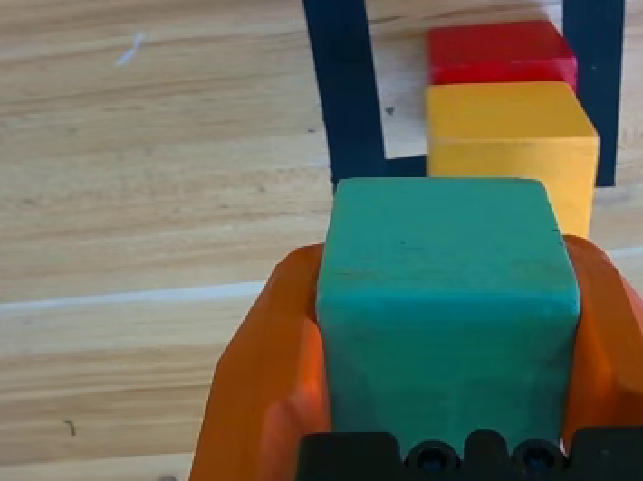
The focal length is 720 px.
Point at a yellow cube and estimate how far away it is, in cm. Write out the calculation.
Location: (513, 150)
Edge pixels: (430, 159), (596, 159)
Apparent size = 596 − 430 = 166 px
True size ≈ 3.9 cm
Distance = focal length × true size / apparent size = 720 × 3.9 / 166 = 16.9 cm
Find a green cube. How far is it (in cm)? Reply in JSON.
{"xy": [444, 304], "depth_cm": 11.0}
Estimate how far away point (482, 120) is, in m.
0.174
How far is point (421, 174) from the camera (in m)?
0.257
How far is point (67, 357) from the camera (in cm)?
30.1
